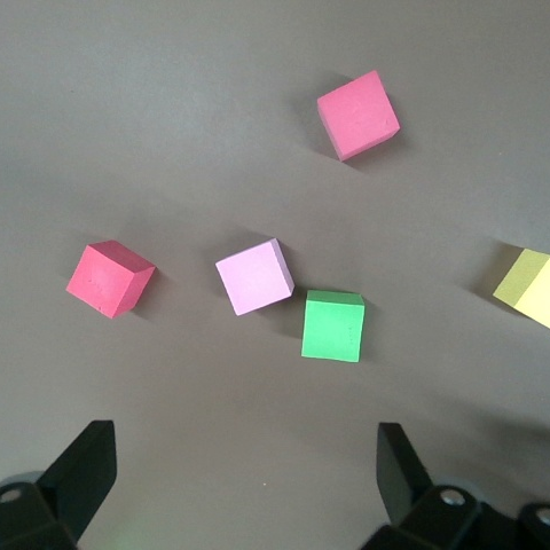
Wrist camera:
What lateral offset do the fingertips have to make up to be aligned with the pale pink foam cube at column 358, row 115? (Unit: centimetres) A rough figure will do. 9 cm to the right.
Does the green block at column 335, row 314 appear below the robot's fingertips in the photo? No.
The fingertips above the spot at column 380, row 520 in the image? Yes.
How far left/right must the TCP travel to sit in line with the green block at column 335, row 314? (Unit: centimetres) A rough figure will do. Looks like 7 cm to the right.
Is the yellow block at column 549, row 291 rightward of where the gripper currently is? yes
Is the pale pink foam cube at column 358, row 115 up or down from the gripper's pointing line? It's up in the gripper's frame.
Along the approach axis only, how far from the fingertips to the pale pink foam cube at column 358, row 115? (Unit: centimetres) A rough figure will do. About 28 cm.
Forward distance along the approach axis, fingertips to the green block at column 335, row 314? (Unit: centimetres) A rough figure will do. That'd be 29 cm.
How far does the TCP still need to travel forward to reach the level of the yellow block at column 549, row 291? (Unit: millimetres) 266 mm in the pointing direction.
